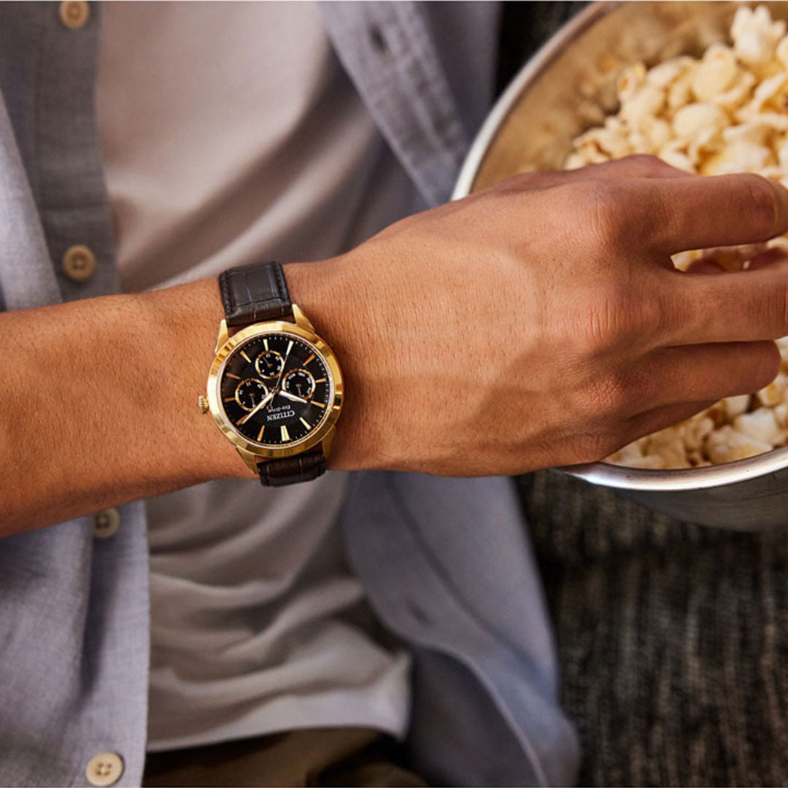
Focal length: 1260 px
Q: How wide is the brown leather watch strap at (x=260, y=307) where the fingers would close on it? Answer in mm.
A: 19mm, roughly.
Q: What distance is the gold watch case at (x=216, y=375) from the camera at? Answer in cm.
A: About 36.8cm.
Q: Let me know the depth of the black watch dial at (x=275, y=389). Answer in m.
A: 0.373m, roughly.
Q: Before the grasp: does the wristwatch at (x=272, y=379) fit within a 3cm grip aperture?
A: No
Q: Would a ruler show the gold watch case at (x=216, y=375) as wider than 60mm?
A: No
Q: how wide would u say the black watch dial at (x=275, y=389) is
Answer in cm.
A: My estimate is 3.4cm.
